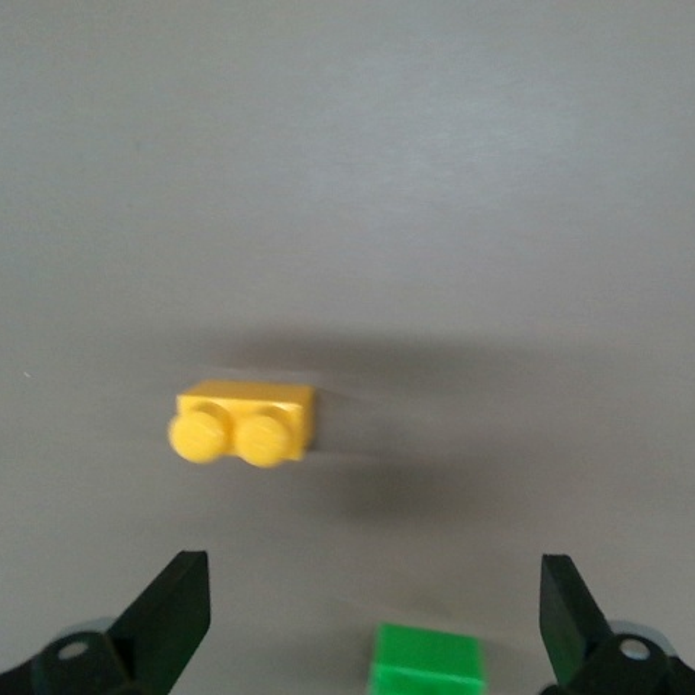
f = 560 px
Input: If every pixel's x is replaced by image width minus x, does the green brick near [416, 662] then sit to the left or right of the small yellow-orange plastic block near [261, 423]?
Output: left
Input: Which direction, right or left, in the image should the small yellow-orange plastic block near [261, 423] be carried to place it onto the green brick near [416, 662]?
Output: right
